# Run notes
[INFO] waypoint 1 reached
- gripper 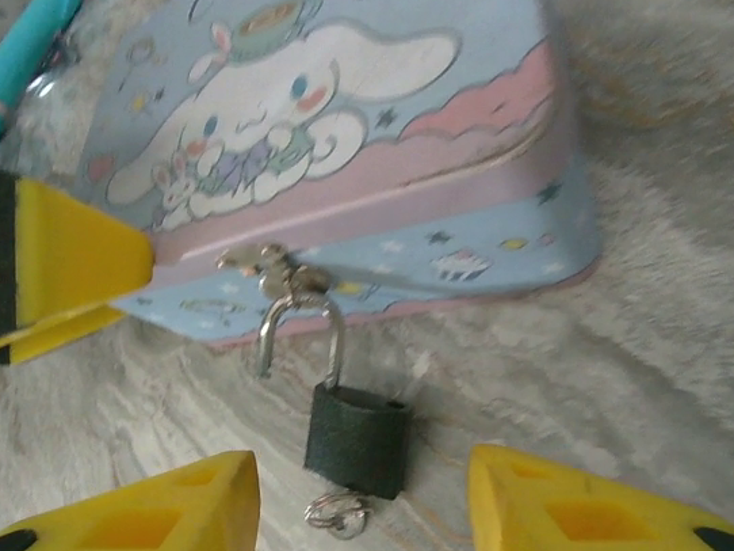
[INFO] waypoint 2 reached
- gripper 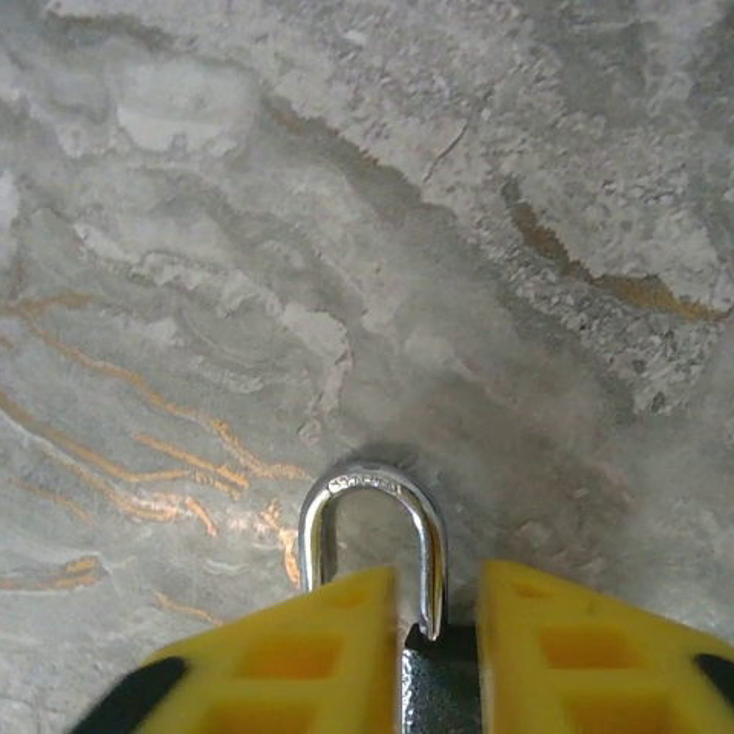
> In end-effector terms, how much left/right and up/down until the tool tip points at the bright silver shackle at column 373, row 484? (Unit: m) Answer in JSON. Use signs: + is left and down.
{"left_m": 0.011, "down_m": -0.010}
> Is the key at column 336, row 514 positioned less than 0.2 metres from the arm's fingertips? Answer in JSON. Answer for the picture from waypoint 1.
{"estimate": true}
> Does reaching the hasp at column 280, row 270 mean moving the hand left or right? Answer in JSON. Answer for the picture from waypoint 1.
{"estimate": "left"}
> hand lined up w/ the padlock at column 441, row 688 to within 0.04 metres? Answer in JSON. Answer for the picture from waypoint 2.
{"estimate": true}
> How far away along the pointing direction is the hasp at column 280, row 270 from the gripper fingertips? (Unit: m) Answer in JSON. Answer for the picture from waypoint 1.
{"estimate_m": 0.067}
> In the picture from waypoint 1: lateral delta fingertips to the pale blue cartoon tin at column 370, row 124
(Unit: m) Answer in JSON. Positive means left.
{"left_m": -0.002}
